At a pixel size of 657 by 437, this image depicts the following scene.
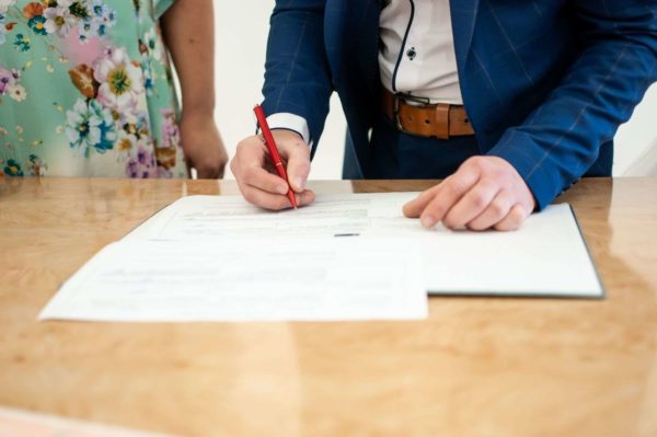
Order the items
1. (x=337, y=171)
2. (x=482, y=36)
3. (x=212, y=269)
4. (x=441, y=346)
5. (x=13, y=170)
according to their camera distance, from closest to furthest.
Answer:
(x=441, y=346)
(x=212, y=269)
(x=482, y=36)
(x=13, y=170)
(x=337, y=171)

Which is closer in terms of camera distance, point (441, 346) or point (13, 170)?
point (441, 346)

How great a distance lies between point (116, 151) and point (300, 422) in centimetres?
90

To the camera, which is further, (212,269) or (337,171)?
(337,171)

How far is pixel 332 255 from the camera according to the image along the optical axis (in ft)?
2.11

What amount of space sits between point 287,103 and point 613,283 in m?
0.59

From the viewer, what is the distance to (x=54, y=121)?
1133 millimetres

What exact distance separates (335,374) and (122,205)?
1.86 feet

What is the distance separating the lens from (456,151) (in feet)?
3.60

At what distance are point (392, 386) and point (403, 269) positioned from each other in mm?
177

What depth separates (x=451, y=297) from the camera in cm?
57

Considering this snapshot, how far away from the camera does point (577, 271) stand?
1.95 feet

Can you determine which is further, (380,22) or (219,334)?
(380,22)

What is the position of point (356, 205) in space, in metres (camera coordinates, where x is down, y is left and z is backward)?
(-0.02, -0.04, -0.86)

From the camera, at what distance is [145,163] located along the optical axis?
123 centimetres

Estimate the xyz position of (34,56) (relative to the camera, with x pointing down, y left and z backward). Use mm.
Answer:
(-273, 495, -1089)

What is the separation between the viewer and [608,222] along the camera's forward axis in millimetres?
772

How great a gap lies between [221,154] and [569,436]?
3.49 ft

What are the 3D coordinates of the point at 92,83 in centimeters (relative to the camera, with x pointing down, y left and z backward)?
(-24, 41, -113)

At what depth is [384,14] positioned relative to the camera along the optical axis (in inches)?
42.4

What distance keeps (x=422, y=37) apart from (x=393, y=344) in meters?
0.67

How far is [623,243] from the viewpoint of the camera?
2.28 feet

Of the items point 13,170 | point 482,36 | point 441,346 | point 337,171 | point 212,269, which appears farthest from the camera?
point 337,171
